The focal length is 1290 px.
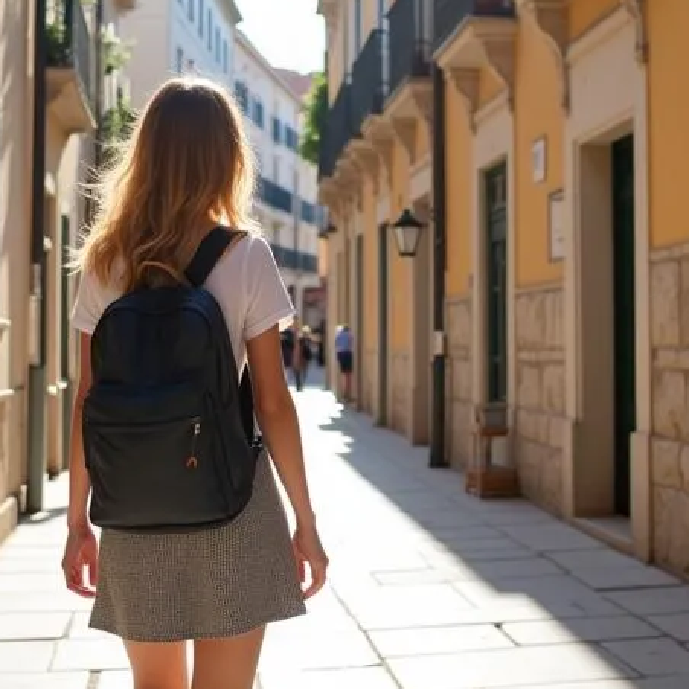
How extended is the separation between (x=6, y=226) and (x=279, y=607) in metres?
7.01

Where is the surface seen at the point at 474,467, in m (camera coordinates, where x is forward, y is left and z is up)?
(10.40, -1.05, -0.98)

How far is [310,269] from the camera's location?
179 ft

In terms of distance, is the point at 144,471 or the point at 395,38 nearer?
the point at 144,471

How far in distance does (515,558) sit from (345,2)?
56.6 feet

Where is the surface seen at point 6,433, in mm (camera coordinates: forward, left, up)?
(8539, 2238, -588)

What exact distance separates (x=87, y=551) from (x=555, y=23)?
7232 mm

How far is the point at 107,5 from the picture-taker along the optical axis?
58.8 feet

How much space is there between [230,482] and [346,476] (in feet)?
32.0

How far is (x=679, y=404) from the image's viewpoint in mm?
6933

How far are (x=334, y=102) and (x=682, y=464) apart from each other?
16.3 m

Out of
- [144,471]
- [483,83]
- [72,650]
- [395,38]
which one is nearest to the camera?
[144,471]

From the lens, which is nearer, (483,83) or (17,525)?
(17,525)

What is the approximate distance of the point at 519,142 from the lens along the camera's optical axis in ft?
34.8

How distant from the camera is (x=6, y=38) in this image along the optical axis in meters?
8.84

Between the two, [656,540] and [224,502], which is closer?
[224,502]

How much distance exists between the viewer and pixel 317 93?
26.3 metres

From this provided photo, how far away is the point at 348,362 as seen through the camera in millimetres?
23148

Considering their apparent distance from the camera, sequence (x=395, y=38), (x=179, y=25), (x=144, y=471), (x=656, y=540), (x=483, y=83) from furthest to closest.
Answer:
(x=179, y=25) → (x=395, y=38) → (x=483, y=83) → (x=656, y=540) → (x=144, y=471)

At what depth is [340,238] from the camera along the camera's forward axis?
2516cm

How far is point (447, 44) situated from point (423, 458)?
14.9 feet

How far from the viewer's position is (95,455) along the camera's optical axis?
233 cm

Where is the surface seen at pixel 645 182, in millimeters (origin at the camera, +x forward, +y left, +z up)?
(7451, -1745, 943)
